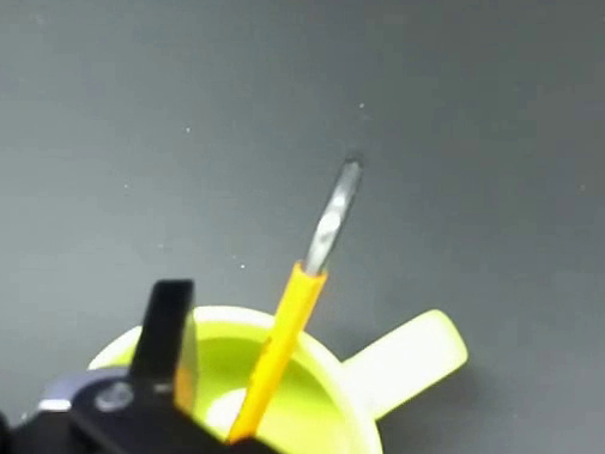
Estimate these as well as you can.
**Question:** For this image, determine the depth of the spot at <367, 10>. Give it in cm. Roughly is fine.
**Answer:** Around 35 centimetres.

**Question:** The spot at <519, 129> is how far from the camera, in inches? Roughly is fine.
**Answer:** Estimated at 13 inches.

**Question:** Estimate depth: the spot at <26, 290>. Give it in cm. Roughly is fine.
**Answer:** Roughly 33 centimetres.

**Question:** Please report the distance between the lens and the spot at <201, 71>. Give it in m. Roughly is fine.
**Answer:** Maybe 0.35 metres.

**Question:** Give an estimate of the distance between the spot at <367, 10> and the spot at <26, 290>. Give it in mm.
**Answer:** approx 173 millimetres

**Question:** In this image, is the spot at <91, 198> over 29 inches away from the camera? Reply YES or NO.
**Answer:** NO.

